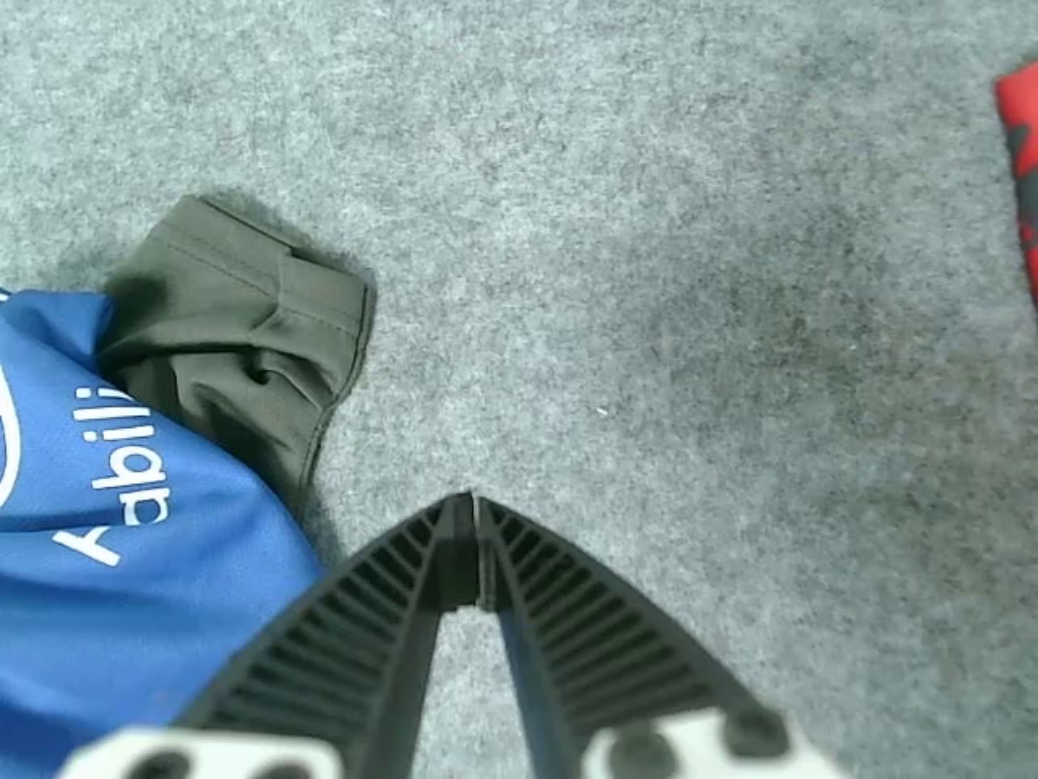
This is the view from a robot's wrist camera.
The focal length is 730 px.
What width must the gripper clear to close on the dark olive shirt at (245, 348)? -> 85 mm.
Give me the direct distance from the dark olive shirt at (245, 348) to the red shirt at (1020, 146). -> 230 mm.
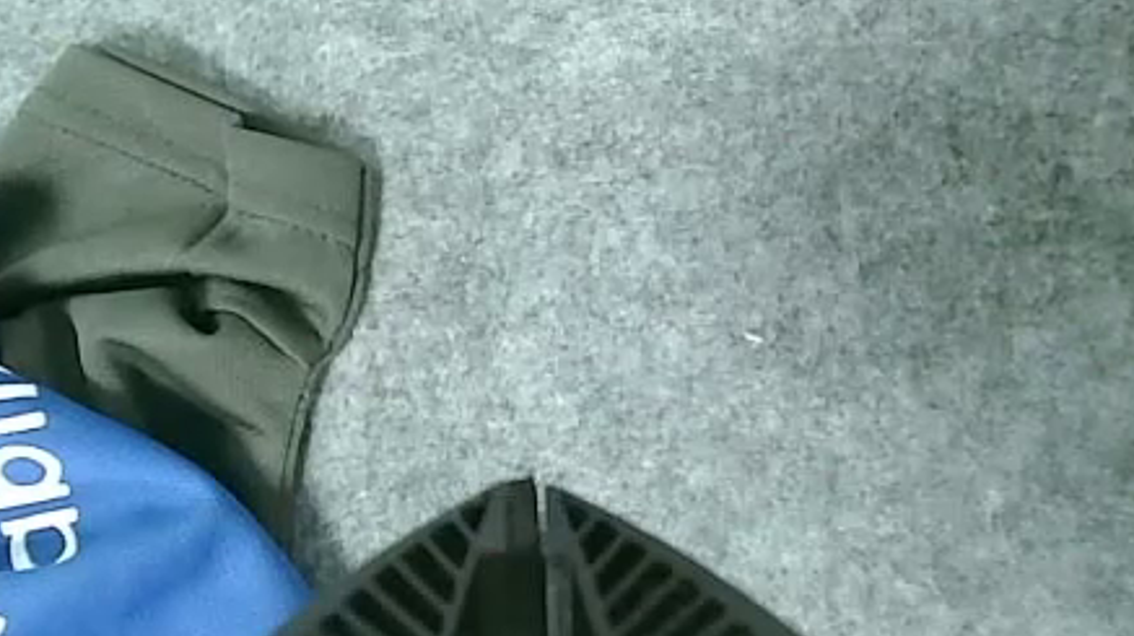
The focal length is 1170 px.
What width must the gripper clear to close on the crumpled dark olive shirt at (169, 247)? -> 83 mm.
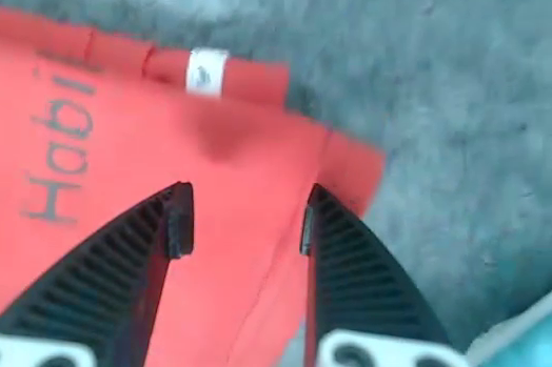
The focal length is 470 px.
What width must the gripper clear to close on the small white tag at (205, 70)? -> 10 mm.
